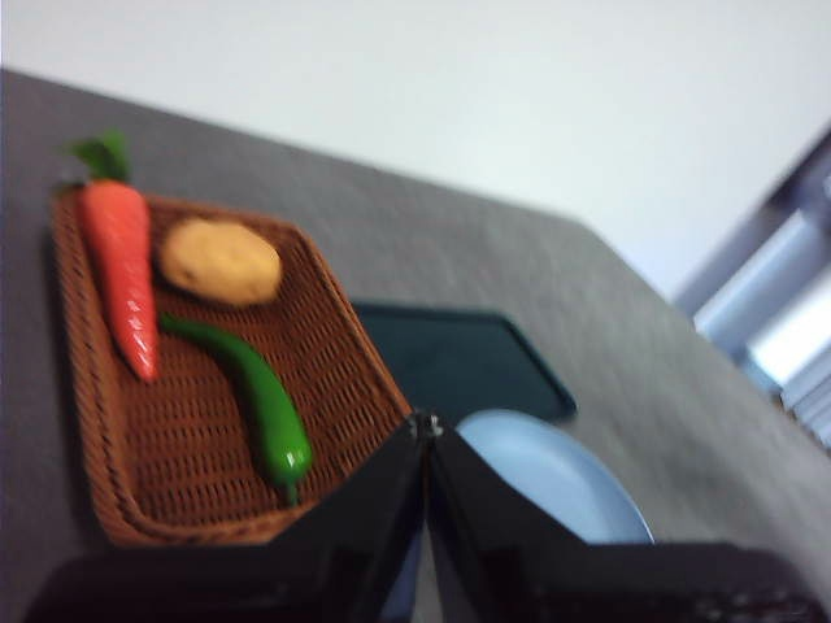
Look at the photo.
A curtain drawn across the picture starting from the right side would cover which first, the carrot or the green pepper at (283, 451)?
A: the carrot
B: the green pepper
B
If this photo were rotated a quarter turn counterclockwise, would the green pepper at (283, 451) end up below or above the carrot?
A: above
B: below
A
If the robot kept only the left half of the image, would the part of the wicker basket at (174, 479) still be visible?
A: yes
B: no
A
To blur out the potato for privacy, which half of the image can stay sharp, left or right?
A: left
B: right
B
